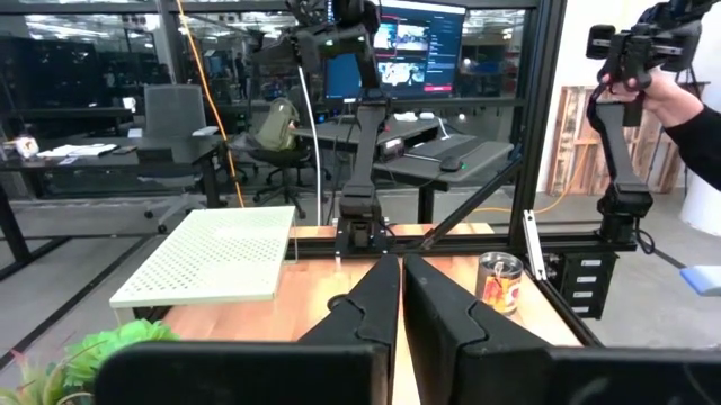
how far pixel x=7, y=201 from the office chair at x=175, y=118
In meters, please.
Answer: 1.19
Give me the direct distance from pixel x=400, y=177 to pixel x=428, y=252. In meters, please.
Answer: 0.50
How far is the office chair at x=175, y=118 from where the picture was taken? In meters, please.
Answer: 2.89
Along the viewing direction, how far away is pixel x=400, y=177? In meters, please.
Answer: 1.28
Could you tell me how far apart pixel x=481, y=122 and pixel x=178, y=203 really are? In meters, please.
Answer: 2.96
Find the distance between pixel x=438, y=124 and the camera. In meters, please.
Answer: 1.66
